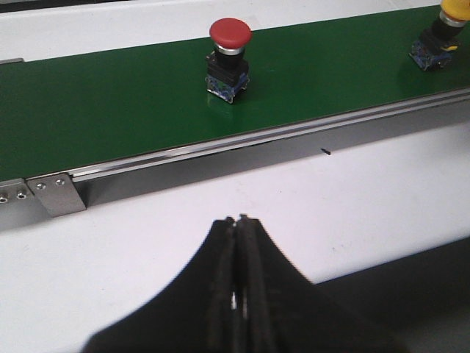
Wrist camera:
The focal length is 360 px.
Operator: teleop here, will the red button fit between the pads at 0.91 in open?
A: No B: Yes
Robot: A
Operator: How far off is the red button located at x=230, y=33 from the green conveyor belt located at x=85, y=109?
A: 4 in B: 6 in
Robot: B
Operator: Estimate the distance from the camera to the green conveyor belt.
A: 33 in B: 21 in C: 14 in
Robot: C
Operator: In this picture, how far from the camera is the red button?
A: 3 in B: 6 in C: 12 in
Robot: C
